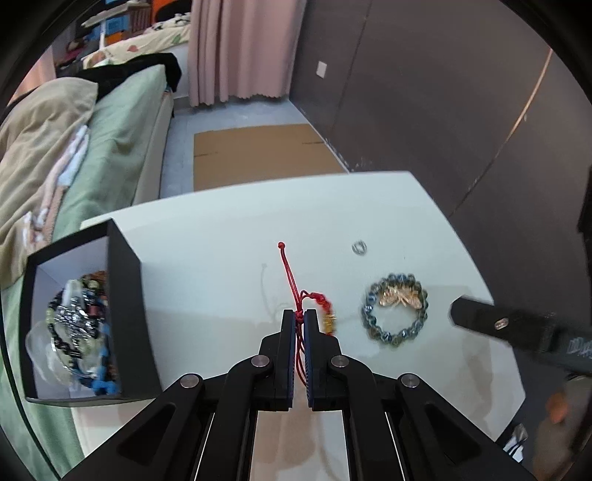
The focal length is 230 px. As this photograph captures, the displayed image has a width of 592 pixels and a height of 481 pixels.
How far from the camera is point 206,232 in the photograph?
0.628 feet

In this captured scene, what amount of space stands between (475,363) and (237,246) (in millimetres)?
259

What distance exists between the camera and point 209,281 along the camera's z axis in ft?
0.55

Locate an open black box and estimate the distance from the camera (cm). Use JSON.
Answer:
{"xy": [126, 296], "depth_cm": 11.7}

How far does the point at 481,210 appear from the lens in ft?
1.47

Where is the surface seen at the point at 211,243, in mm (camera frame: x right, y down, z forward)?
(-74, -12, 187)

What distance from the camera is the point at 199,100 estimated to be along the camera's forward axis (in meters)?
1.11

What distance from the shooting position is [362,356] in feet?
0.51

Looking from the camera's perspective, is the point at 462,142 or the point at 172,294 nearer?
the point at 172,294

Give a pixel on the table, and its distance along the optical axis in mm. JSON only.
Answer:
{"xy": [222, 244], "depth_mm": 188}

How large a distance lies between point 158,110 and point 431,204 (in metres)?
0.94

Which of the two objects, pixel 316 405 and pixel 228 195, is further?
pixel 228 195

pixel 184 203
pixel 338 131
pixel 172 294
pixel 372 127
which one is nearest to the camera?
pixel 172 294

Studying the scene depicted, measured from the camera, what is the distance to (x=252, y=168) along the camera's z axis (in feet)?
3.00

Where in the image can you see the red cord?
[292, 281]

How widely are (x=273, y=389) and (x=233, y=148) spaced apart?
1.11 metres

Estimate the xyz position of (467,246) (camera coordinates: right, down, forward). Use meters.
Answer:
(0.484, -0.031, 0.517)

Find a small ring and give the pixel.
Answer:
(359, 247)

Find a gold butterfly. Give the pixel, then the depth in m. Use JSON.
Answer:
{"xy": [402, 298], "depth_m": 0.181}

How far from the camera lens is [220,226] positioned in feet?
0.65

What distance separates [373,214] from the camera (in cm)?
23.3

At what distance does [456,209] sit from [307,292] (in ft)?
1.95
